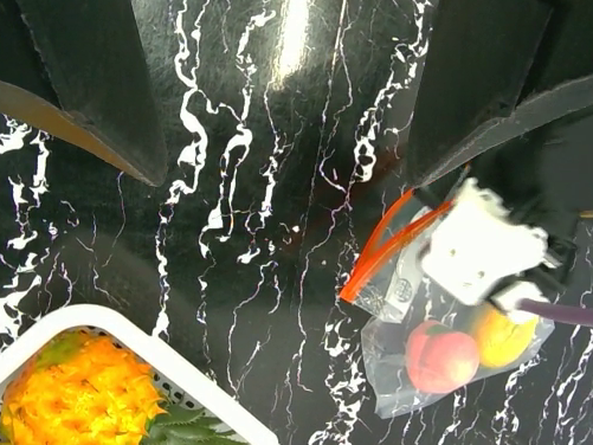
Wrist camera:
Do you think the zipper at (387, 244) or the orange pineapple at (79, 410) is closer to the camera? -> The orange pineapple
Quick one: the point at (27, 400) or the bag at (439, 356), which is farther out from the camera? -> The bag at (439, 356)
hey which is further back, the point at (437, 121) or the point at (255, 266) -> The point at (255, 266)
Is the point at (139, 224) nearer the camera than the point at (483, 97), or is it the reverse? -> The point at (483, 97)
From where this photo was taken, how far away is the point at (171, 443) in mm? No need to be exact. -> About 360 mm
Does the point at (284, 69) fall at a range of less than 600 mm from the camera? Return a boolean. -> True
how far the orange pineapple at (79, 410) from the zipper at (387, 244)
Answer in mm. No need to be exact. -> About 269 mm
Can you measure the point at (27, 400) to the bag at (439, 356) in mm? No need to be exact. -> About 376 mm
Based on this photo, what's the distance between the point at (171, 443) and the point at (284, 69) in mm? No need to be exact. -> About 328 mm
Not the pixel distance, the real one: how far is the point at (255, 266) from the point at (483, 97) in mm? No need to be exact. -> About 362 mm
